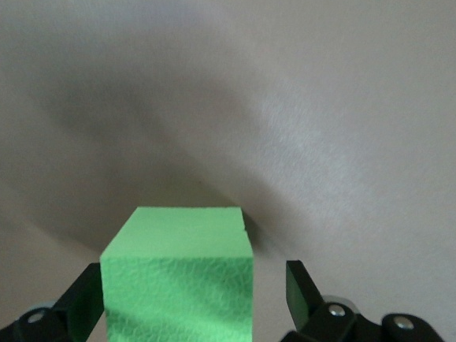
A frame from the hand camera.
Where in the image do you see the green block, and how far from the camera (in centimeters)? <177, 280>, 11.9 centimeters
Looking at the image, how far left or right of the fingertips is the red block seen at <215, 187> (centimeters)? can't see any red block
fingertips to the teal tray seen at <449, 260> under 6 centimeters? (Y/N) teal tray not found
